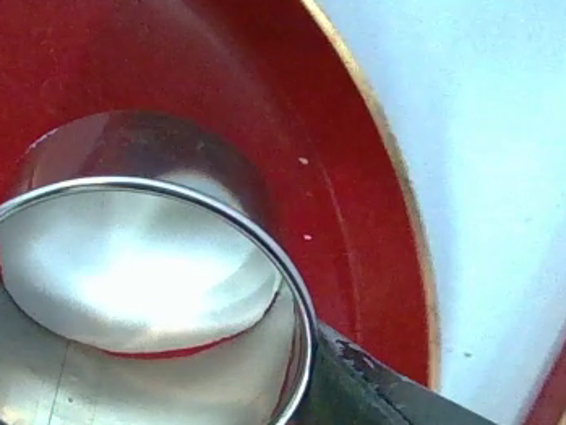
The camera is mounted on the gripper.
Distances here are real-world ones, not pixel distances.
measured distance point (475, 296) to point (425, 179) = 0.039 m
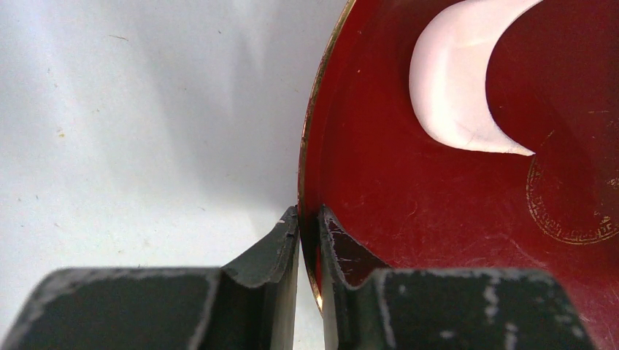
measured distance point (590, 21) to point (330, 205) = 0.146 m
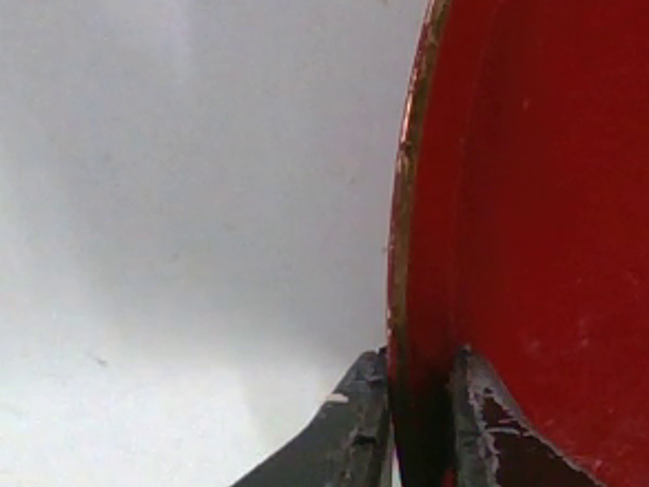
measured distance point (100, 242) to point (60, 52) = 0.029 m
